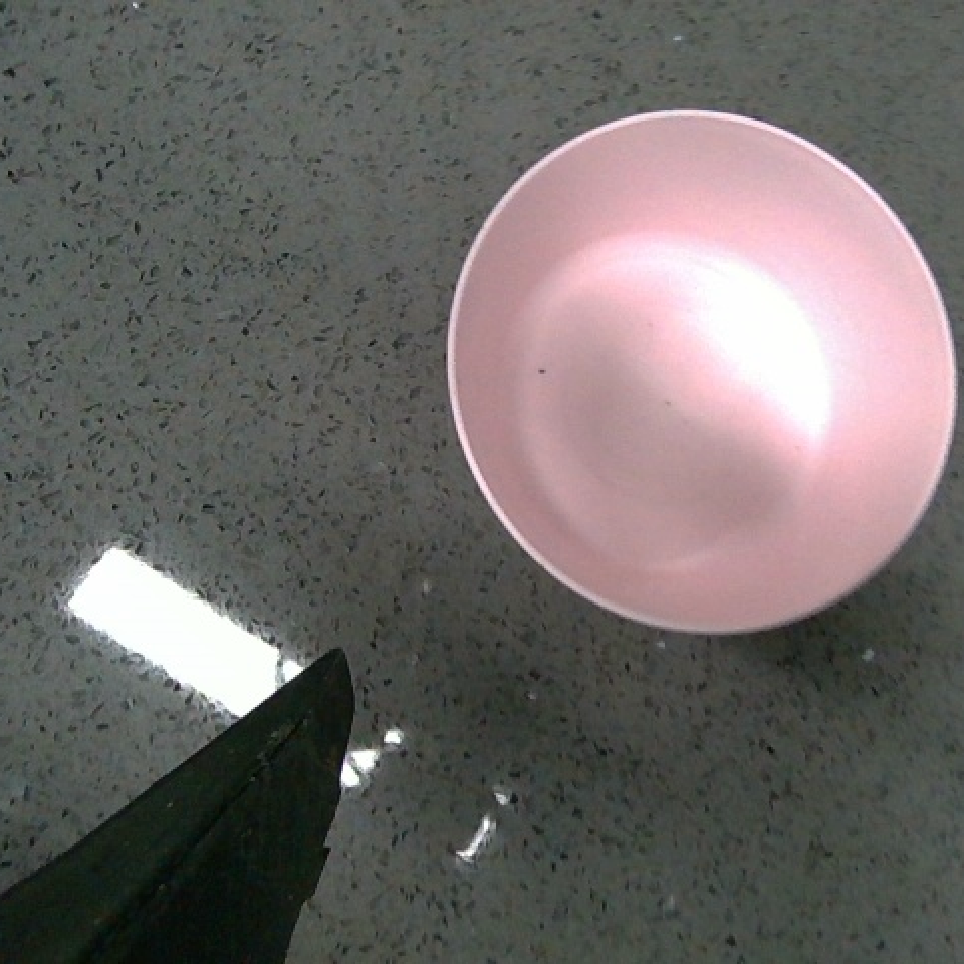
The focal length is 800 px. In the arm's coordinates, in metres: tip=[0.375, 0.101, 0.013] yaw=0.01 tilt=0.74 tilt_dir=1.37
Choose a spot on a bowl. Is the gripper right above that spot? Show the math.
Bowl: pixel (701, 370)
Where the gripper would land: (543, 659)
Offset right in the image ≈ 0.042 m
Offset up in the image ≈ 0.082 m
Image right, in the arm's axes = (cos(yaw), sin(yaw)) = (cos(0.01), sin(0.01)) = (1.000, 0.010)
Image up, in the arm's axes = (-sin(yaw), cos(yaw)) = (-0.010, 1.000)
Move = offset right × image right + offset up × image up = 0.042 × (1.000, 0.010) + 0.082 × (-0.010, 1.000) = (0.041, 0.082) m
New position = tip + move = (0.375, 0.101) + (0.041, 0.082) = (0.416, 0.183) m
Distance to move = √(0.041² + 0.082²) = 0.092 m
Lined up (within 0.02 m)? 0.092 ≥ 0.02, so no
